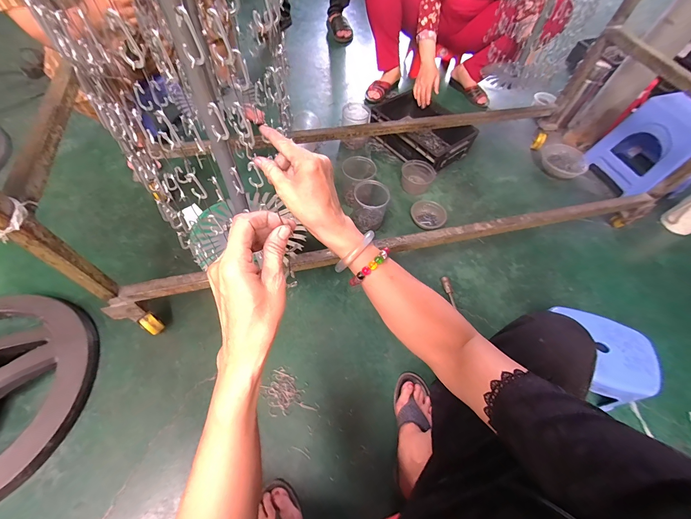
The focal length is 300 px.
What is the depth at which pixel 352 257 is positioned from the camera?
1.127 ft

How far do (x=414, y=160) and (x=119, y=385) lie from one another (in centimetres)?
109.0

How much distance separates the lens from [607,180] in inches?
45.75

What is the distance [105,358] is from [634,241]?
1.693 metres

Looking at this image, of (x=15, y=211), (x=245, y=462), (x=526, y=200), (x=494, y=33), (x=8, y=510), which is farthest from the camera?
(x=526, y=200)

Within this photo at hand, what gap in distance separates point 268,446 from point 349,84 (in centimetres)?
211.9

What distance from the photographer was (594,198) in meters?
1.178

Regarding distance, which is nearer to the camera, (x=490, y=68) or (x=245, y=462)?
(x=245, y=462)

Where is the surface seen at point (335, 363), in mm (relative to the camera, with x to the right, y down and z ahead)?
(-24, 259, 747)

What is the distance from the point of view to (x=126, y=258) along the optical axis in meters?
0.880

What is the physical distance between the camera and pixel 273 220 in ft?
0.872

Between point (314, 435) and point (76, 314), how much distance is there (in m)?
0.665

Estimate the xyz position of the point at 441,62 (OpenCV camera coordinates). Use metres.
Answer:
(0.492, -1.005, 1.538)

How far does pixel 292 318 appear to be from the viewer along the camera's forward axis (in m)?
0.807

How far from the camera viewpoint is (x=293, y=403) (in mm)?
687

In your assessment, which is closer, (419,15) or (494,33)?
(494,33)

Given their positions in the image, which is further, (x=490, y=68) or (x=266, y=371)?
(x=490, y=68)

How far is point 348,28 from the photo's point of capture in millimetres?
1631

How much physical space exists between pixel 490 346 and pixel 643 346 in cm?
61.8

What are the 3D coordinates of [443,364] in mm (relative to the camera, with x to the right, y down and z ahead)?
(112, 120, 345)

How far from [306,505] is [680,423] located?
91.3 cm

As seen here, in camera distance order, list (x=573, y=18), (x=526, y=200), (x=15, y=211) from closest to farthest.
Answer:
(x=15, y=211) < (x=573, y=18) < (x=526, y=200)

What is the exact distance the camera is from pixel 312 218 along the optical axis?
32.9 centimetres
